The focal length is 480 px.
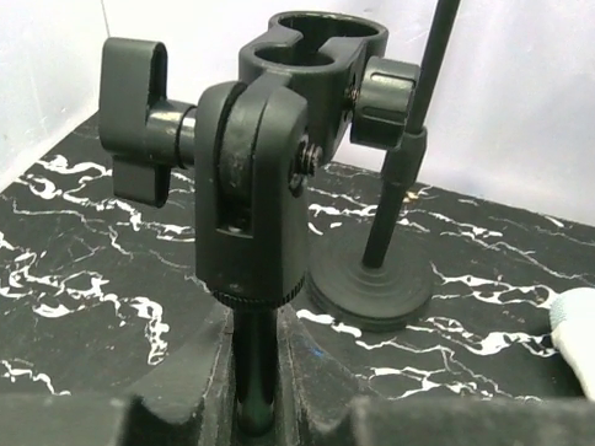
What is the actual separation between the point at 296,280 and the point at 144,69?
50 millimetres

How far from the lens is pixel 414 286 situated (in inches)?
15.64

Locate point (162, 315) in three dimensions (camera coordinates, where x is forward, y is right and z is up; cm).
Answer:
(37.1, -10.6, -7.3)

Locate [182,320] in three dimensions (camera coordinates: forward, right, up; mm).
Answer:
(370, -90, -76)

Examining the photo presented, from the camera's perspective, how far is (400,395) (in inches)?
13.44

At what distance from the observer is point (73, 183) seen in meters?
0.47

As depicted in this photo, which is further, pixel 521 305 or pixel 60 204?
pixel 60 204

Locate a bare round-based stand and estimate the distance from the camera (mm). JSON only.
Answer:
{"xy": [375, 289], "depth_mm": 389}

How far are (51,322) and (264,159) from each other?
34.7 cm

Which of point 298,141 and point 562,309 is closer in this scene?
point 298,141

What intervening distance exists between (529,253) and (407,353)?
172mm

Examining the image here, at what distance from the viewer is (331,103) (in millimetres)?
92

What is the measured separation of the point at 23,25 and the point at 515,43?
450mm

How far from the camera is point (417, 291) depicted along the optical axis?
0.39 meters

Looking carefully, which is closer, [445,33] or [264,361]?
[264,361]

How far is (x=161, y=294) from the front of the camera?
38.6 cm

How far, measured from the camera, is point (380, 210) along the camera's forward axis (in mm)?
361

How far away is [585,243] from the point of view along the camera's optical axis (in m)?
0.47
